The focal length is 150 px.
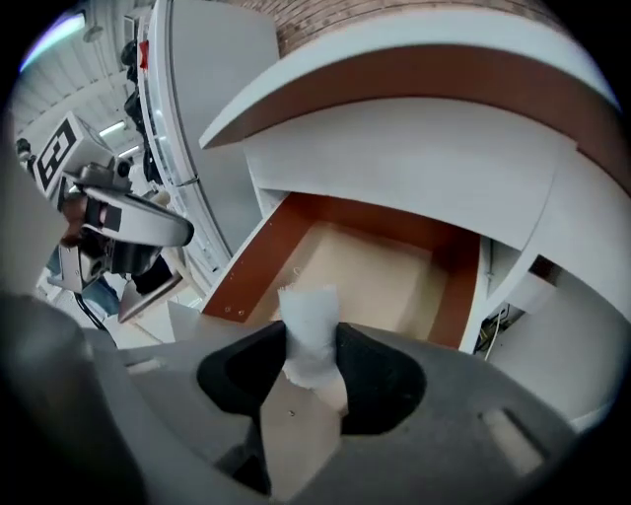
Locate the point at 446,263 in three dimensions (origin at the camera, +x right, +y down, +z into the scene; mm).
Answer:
(214, 21, 192)

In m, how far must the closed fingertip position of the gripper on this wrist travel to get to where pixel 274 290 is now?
0.20

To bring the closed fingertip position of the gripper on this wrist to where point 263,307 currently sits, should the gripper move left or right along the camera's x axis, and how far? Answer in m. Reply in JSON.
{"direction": "left", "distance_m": 0.090}

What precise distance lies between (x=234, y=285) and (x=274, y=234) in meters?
0.12

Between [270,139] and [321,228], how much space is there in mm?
204

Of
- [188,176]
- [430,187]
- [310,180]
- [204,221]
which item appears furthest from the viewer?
[204,221]

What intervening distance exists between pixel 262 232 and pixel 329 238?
5.20 inches

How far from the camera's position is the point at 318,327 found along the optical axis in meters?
0.10

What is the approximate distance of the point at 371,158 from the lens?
0.324 ft

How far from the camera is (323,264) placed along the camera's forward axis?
277mm

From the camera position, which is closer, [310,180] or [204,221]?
[310,180]

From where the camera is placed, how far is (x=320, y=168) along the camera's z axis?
134 mm

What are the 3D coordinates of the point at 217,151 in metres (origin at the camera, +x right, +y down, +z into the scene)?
(-0.349, -0.363, 0.430)

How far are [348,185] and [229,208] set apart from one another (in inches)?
22.78

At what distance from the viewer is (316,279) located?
0.878 ft

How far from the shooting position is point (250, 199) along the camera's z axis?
619 mm

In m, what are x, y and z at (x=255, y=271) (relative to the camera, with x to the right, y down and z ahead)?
(-0.104, 0.038, 0.260)

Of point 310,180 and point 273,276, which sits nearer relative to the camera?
point 310,180

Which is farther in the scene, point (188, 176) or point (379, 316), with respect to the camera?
point (188, 176)

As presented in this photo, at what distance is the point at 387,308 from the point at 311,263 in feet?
0.52

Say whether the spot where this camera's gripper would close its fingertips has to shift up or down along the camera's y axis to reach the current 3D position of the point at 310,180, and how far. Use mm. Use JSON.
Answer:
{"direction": "up", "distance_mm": 129}

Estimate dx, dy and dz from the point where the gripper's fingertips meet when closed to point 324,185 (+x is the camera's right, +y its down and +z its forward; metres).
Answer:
(0.019, -0.119, 0.038)

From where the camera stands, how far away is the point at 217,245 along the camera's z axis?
0.56 m

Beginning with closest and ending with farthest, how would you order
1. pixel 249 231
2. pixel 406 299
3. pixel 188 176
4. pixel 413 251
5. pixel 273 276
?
pixel 406 299
pixel 413 251
pixel 273 276
pixel 188 176
pixel 249 231

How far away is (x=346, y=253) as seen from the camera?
270 millimetres

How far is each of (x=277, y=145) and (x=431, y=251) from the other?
0.901ft

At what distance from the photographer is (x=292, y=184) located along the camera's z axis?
17.5 centimetres
